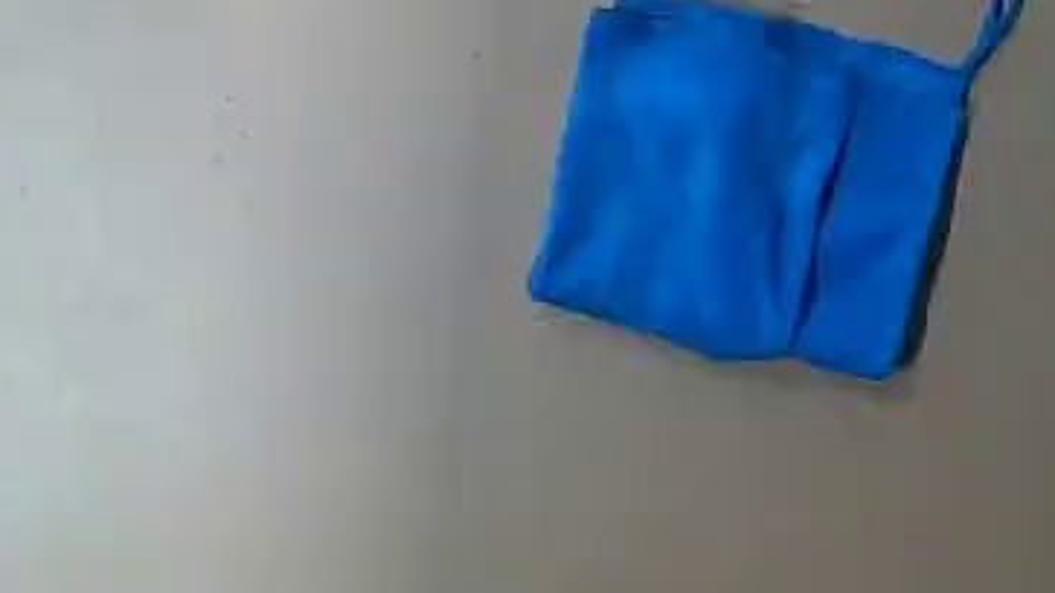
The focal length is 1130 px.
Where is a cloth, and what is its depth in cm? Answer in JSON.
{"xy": [757, 161], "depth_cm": 49.1}
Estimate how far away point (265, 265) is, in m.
0.520
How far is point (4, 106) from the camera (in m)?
0.518
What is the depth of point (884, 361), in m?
0.495
